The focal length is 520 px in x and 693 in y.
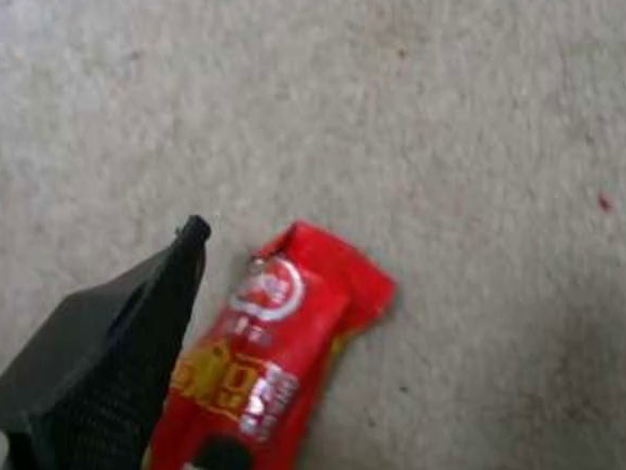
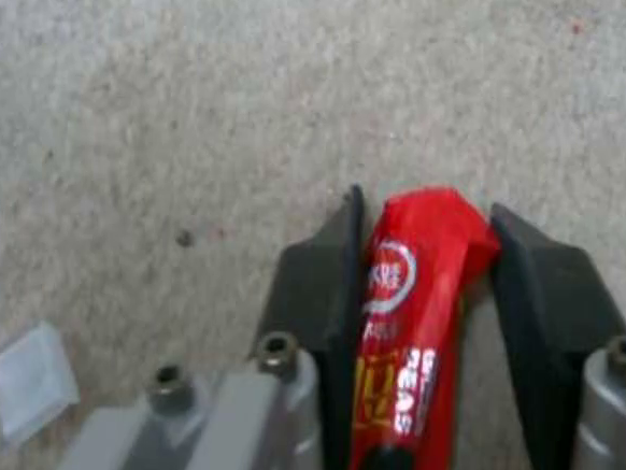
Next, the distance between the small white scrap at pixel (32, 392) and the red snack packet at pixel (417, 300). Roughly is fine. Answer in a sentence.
The 3D distance between the small white scrap at pixel (32, 392) and the red snack packet at pixel (417, 300) comes to 0.08 m.
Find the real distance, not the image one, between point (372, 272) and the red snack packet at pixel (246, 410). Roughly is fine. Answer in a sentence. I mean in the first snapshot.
The actual distance between point (372, 272) and the red snack packet at pixel (246, 410) is close to 0.04 m.
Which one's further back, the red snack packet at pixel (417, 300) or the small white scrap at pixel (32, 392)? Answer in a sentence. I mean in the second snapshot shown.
When the red snack packet at pixel (417, 300) and the small white scrap at pixel (32, 392) are compared by camera distance, the farther is the small white scrap.
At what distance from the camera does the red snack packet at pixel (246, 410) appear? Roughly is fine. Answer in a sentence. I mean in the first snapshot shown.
The distance between the lens and the red snack packet at pixel (246, 410) is 0.11 m.
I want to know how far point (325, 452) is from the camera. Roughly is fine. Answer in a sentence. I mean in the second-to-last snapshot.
Point (325, 452) sits 0.12 m from the camera.
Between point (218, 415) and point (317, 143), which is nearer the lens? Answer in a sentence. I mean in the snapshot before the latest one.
Between point (317, 143) and point (218, 415), the one closer to the camera is point (218, 415).
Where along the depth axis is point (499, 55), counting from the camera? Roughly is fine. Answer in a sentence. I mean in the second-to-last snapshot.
The distance from the camera to point (499, 55) is 0.14 m.
